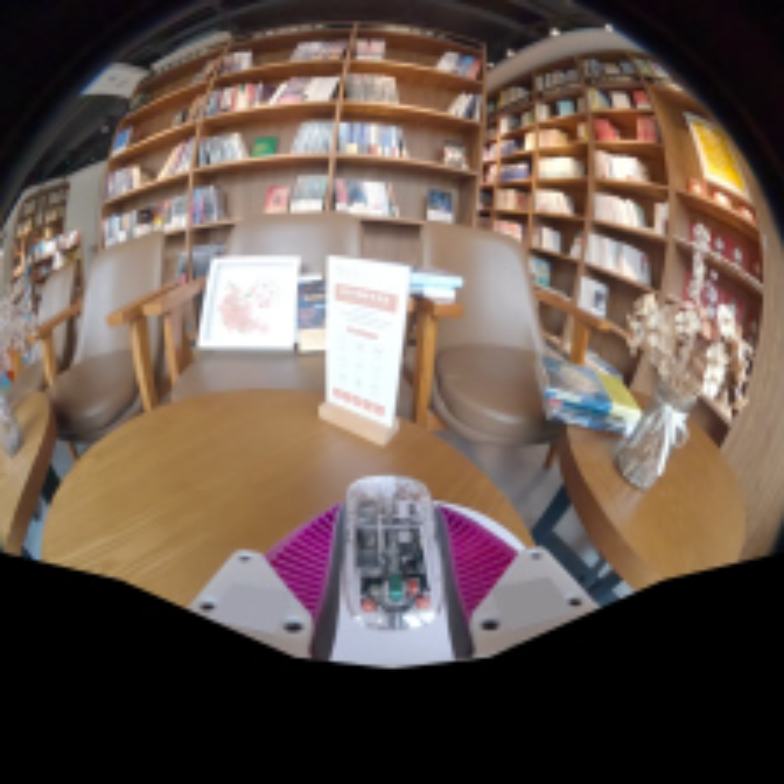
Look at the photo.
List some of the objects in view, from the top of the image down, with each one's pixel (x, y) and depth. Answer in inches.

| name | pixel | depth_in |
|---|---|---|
| book | [267, 145] | 51.4 |
| book | [278, 197] | 62.0 |
| book | [439, 201] | 65.5 |
| stack of books | [439, 285] | 26.0 |
| book | [309, 288] | 33.2 |
| book | [593, 295] | 76.3 |
| white framed picture | [250, 302] | 32.1 |
| white menu sign | [365, 327] | 13.5 |
| brown leather chair | [488, 383] | 31.0 |
| stack of books | [582, 397] | 18.1 |

